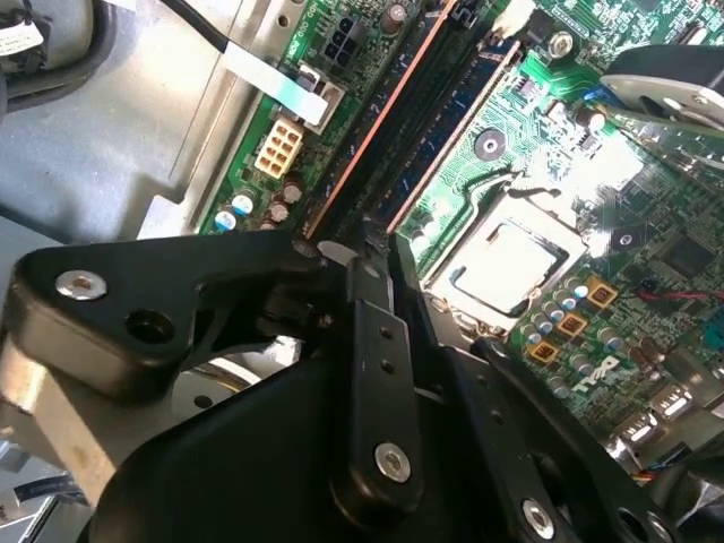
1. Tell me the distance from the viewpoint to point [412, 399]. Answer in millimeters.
78 millimeters.
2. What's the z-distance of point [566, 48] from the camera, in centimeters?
15.2 centimeters.
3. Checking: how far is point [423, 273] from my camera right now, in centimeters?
19.3 centimeters.
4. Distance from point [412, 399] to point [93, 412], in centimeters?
4.9 centimeters.
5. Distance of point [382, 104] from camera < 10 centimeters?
No.
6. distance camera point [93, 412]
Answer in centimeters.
6.3 centimeters.
